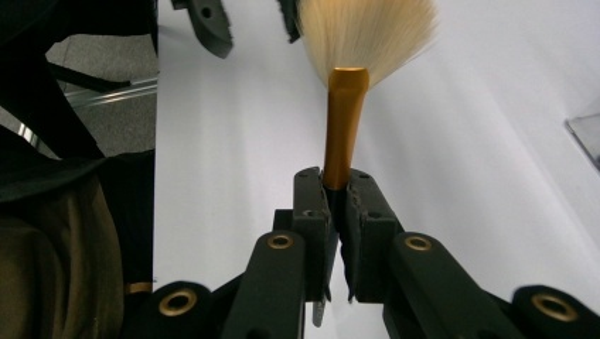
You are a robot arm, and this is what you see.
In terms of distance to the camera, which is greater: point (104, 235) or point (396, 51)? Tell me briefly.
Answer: Of point (104, 235) and point (396, 51), the more distant from the viewpoint is point (104, 235).
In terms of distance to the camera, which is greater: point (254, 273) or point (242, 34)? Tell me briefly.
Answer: Of point (254, 273) and point (242, 34), the more distant from the viewpoint is point (242, 34).
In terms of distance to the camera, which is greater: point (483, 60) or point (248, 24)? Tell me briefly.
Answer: Of point (483, 60) and point (248, 24), the more distant from the viewpoint is point (248, 24).
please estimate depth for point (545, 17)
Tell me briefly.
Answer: Relative to the camera, point (545, 17) sits at a depth of 28.8 cm.
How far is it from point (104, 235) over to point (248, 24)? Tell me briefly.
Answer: The distance of point (104, 235) from point (248, 24) is about 26.5 cm.
